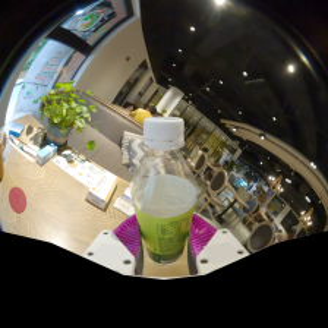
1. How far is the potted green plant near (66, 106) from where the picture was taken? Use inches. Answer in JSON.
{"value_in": 13.3}
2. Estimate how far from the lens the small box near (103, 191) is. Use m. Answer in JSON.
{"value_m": 0.390}
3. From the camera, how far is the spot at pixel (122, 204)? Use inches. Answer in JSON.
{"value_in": 18.3}
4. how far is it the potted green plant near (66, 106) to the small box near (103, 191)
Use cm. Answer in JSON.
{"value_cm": 35.8}
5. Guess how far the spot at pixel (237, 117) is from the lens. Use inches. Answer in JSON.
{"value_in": 166.3}
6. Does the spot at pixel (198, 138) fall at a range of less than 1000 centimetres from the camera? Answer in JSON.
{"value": true}
